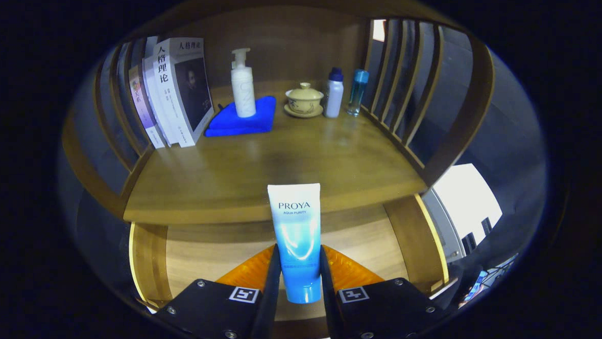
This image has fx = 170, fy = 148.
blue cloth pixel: (245,122)
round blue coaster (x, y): No round blue coaster visible.
